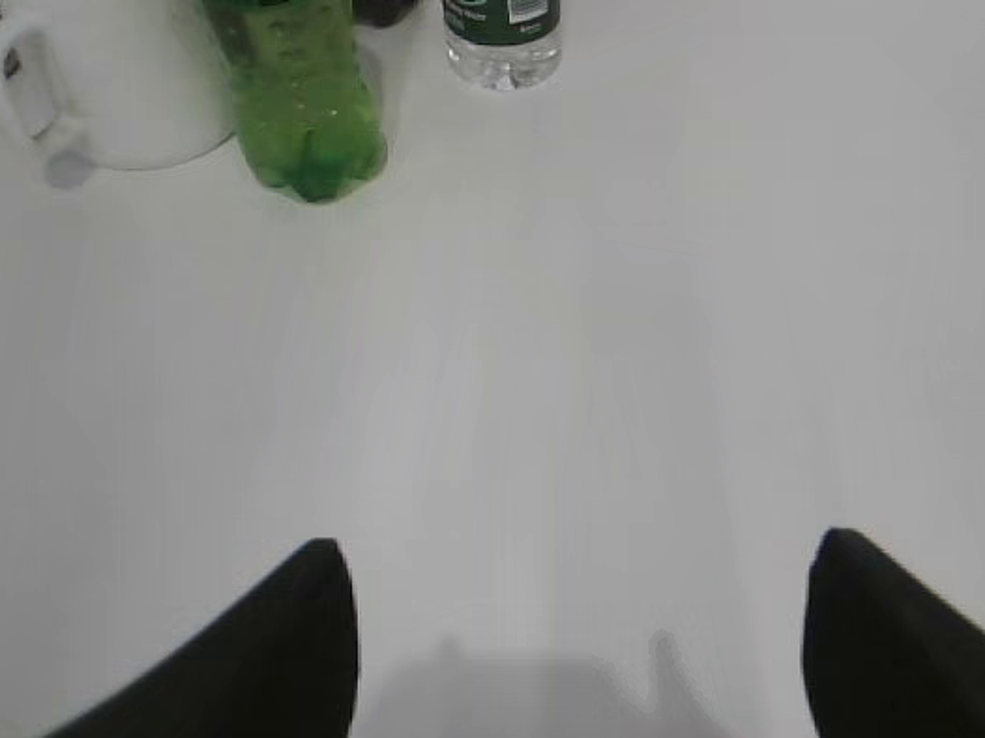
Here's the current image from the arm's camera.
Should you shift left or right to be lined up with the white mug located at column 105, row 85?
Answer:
left
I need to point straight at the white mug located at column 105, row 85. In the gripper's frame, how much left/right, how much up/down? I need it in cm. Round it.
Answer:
left by 19 cm, then up by 4 cm
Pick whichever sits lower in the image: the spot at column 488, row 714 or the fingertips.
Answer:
the spot at column 488, row 714
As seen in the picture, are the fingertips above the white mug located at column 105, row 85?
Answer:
no
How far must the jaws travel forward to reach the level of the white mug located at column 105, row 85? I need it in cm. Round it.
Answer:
approx. 30 cm
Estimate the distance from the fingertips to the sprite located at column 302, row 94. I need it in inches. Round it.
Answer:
approx. 12 in
